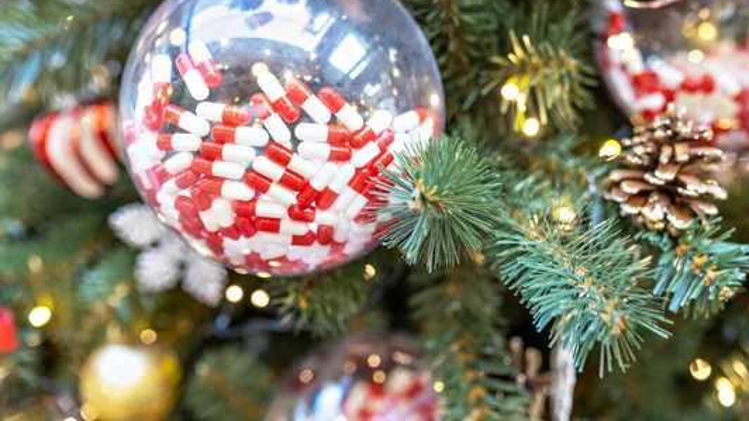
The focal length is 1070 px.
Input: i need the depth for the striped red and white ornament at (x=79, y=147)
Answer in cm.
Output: 48.6
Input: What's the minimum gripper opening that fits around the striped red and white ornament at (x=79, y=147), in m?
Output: 0.043
